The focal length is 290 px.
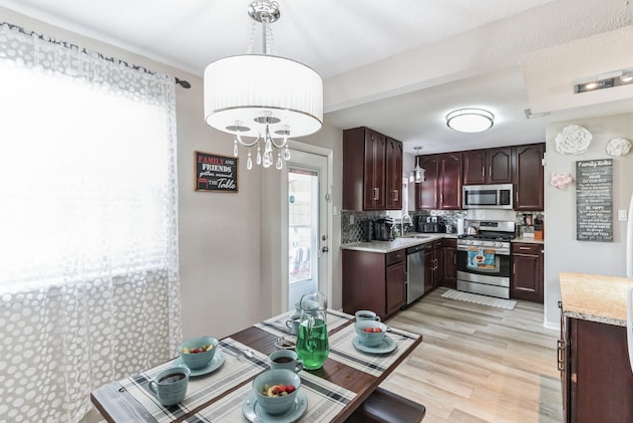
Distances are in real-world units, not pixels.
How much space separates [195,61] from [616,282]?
325 centimetres

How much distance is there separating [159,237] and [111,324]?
0.57 meters

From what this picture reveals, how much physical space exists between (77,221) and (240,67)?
1.32m

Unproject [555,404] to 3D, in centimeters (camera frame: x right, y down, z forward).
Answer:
(171, 138, 209)

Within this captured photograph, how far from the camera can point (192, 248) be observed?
2215 millimetres

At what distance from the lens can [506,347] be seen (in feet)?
9.58

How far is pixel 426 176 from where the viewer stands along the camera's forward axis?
543cm

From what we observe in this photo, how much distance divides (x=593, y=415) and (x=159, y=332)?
2504mm

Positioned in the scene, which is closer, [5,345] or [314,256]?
[5,345]

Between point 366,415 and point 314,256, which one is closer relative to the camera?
point 366,415

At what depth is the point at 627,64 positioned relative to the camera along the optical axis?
146 centimetres

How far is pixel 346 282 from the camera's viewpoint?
12.2 ft

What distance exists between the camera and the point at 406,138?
4222mm

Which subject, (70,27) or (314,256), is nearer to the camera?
(70,27)

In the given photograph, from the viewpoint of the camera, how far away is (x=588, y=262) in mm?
3128

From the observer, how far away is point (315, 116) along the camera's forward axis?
119 centimetres

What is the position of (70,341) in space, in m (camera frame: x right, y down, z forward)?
(-1.35, 0.71, 1.62)

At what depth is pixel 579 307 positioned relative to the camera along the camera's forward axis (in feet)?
4.87

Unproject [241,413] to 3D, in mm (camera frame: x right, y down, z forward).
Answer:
(-247, 663, 965)

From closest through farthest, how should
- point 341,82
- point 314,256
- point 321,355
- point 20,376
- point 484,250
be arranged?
1. point 321,355
2. point 20,376
3. point 341,82
4. point 314,256
5. point 484,250

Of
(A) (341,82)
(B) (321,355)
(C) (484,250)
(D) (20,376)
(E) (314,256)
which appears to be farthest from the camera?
(C) (484,250)

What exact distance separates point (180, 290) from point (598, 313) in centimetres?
245

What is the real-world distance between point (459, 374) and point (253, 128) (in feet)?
8.34
